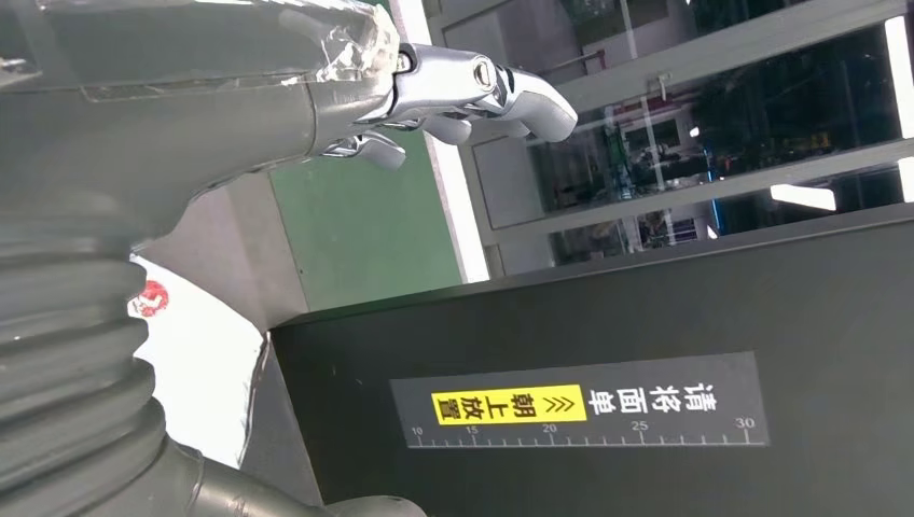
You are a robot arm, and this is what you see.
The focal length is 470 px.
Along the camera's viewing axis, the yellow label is 27 cm out.
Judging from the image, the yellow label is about 9 cm long.
